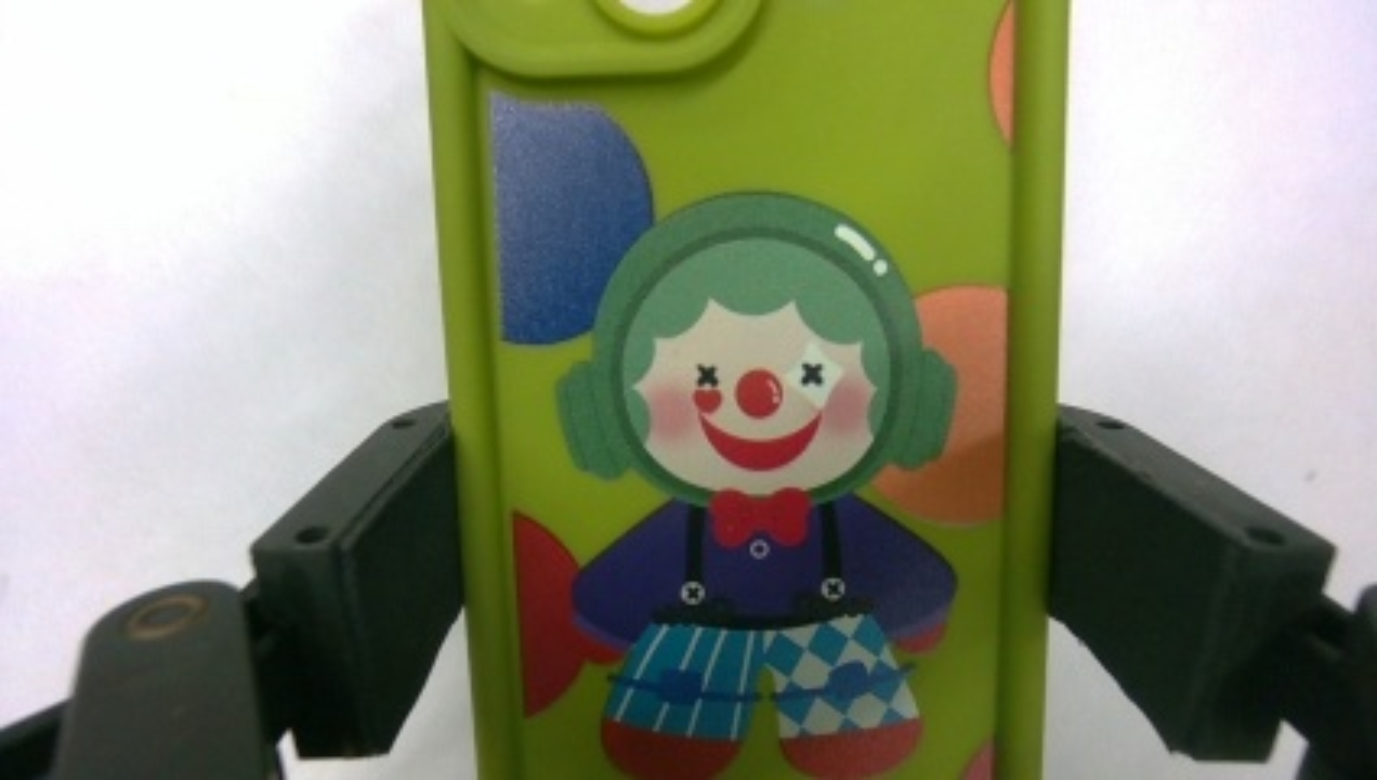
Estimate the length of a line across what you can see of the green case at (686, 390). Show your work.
Actual size ~ 6.8 cm
Opposite edges: (453, 390), (1053, 390)
Apparent size = 1053 - 453 = 600 px
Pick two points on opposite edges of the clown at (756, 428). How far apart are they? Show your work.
Actual size ~ 6.0 cm
Opposite edges: (756, 196), (756, 713)
Apparent size = 713 - 196 = 517 px
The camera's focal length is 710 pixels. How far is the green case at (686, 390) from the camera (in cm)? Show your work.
Depth = focal length * actual size / apparent size = 710 * 6.8 / 600 = 8.0 cm
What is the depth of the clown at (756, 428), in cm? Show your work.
Depth = focal length * actual size / apparent size = 710 * 6.0 / 517 = 8.2 cm
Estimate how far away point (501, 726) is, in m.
0.085
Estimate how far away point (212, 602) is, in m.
0.060
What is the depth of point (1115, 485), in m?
0.073
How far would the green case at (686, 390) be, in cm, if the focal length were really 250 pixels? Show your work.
Depth = focal length * actual size / apparent size = 250 * 6.8 / 600 = 2.8 cm
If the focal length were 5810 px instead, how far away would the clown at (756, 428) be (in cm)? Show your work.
Depth = focal length * actual size / apparent size = 5810 * 6.0 / 517 = 67.4 cm
